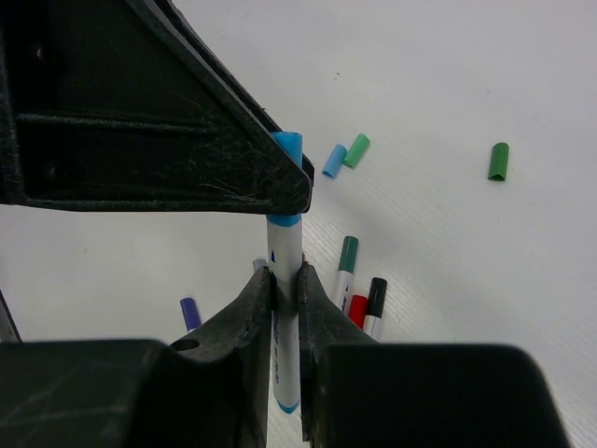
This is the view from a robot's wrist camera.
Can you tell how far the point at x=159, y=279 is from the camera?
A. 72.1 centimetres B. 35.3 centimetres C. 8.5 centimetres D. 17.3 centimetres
B. 35.3 centimetres
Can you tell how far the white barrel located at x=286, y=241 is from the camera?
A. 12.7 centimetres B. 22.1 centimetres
A. 12.7 centimetres
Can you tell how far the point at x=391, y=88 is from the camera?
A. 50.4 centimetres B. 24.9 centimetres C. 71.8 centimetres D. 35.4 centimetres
D. 35.4 centimetres
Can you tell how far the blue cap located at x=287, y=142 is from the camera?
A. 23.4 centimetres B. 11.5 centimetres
B. 11.5 centimetres
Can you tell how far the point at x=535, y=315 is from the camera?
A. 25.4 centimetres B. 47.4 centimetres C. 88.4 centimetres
A. 25.4 centimetres
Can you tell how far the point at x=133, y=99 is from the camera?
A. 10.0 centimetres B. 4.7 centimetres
A. 10.0 centimetres
